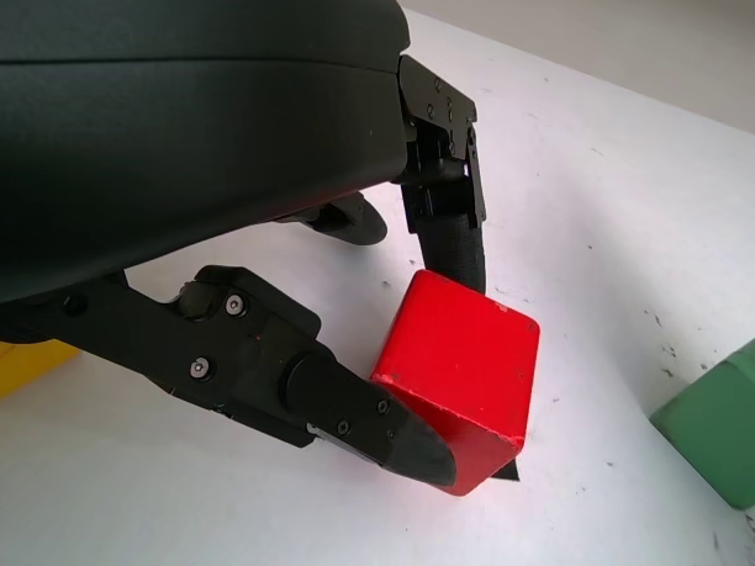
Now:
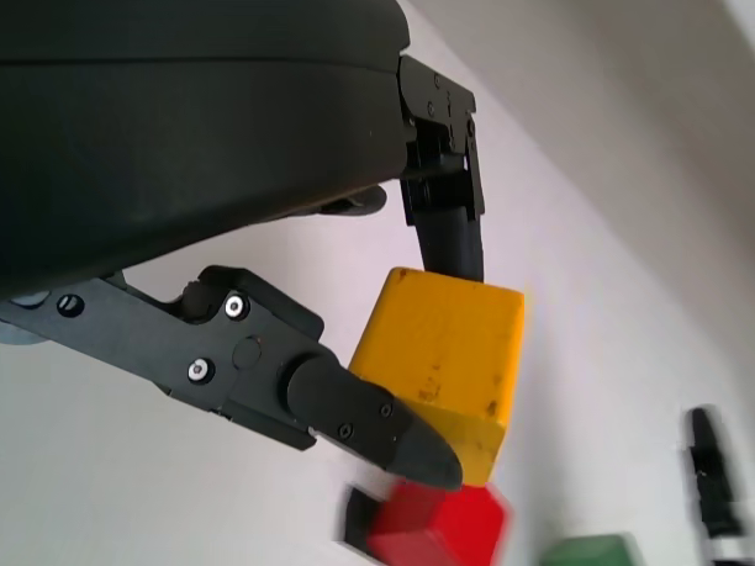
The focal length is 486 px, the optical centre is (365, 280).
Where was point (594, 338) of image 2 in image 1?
[652, 179]
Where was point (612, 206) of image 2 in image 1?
[619, 54]
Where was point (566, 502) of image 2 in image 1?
[683, 346]
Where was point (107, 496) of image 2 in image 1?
out of view
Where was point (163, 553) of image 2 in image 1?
out of view
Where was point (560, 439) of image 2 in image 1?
[644, 280]
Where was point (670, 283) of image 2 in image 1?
[738, 115]
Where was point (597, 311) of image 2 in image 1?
[646, 155]
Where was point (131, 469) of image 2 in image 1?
out of view
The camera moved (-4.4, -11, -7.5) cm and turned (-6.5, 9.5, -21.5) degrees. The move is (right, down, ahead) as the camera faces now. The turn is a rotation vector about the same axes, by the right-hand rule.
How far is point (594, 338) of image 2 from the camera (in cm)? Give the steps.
Match in image 1: (652, 179)
Lens distortion: small
With the camera's turn undone = (652, 179) rotated by (6.5, -9.5, 21.5) degrees = (582, 224)
Disparity in y = 224 − 338 = -114 px
Pixels from centre = 224 − 280 = -56 px
Depth = (focal length × move down − pixels from centre × move ahead) / disparity = (486 × (-11) − (-56) × (-7.5)) / (-114) = (-5346 − 420) / (-114) = -5766 / (-114) = 50.6 cm
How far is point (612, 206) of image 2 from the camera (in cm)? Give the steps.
Match in image 1: (619, 54)
Lens distortion: small
With the camera's turn undone = (619, 54) rotated by (6.5, -9.5, 21.5) degrees = (605, 100)
Disparity in y = 100 − 206 = -106 px
Pixels from centre = 100 − 280 = -180 px
Depth = (focal length × move down − pixels from centre × move ahead) / disparity = (486 × (-11) − (-180) × (-7.5)) / (-106) = (-5346 − 1350) / (-106) = -6696 / (-106) = 63.2 cm
